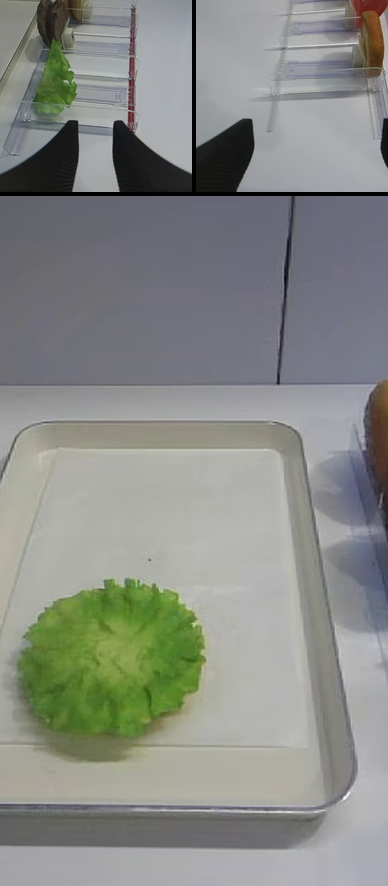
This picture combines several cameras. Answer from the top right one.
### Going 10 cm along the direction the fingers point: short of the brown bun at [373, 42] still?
yes

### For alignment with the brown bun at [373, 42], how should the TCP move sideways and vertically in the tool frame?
7.3 cm right, 3.1 cm up

